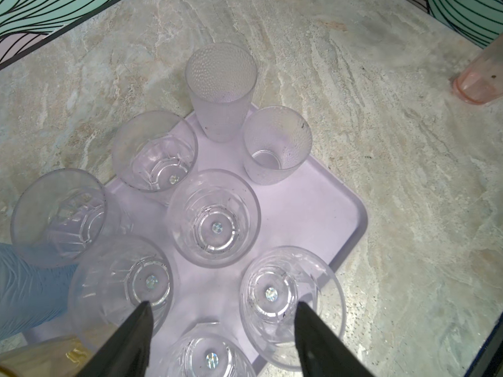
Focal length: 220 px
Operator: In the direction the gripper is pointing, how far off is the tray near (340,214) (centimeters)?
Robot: 17.8 centimeters
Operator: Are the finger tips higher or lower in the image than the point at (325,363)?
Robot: higher
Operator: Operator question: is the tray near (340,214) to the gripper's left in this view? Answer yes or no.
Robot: no
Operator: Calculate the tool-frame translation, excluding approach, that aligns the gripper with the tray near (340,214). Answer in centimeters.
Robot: right by 15.4 centimeters and down by 7.3 centimeters
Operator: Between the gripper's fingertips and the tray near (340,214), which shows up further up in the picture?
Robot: the tray near (340,214)
